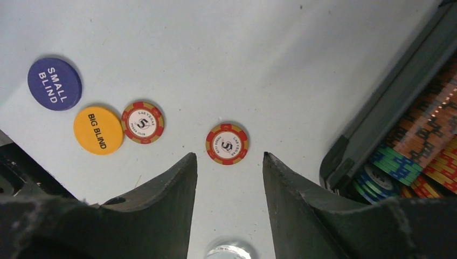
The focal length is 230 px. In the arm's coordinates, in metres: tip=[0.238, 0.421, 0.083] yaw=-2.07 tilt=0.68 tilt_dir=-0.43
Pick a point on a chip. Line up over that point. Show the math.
Chip: pixel (143, 123)
Spot straight below the gripper: (234, 134)
Error right in the picture ≈ -0.084 m
Error up in the picture ≈ 0.009 m
Picture right, in the arm's axes = (cos(yaw), sin(yaw)) = (cos(-2.07), sin(-2.07)) = (-0.479, -0.878)
Picture up, in the arm's axes = (-sin(yaw), cos(yaw)) = (0.878, -0.479)
Move = error right × picture right + error up × picture up = -0.084 × (-0.479, -0.878) + 0.009 × (0.878, -0.479) = (0.048, 0.069) m
New position = tip + move = (0.238, 0.421) + (0.048, 0.069) = (0.286, 0.490) m
Distance to move = √(0.048² + 0.069²) = 0.084 m
Lined up to begin with (within 0.02 m)? 0.084 ≥ 0.02, so no
